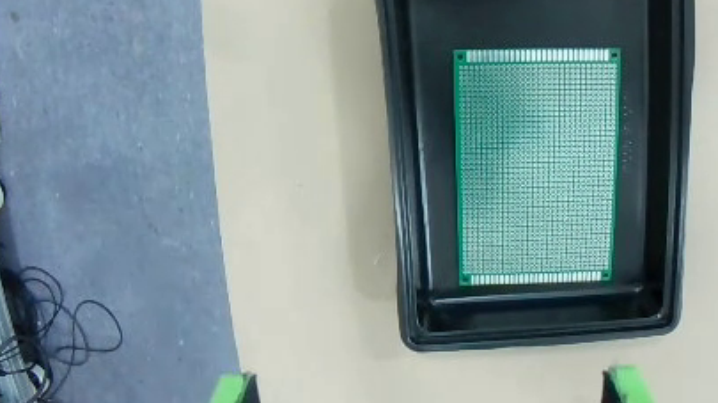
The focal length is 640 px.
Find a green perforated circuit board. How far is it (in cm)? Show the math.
Position in the image: (534, 109)
Edge pixels: (537, 50), (537, 283)
Apparent size = 283 − 50 = 233 px
Physical size ≈ 11.8 cm
Distance = focal length × physical size ÷ apparent size = 640 × 11.8 ÷ 233 = 32.4 cm
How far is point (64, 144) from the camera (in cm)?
121.7
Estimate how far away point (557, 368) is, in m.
0.345
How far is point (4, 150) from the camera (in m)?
1.226
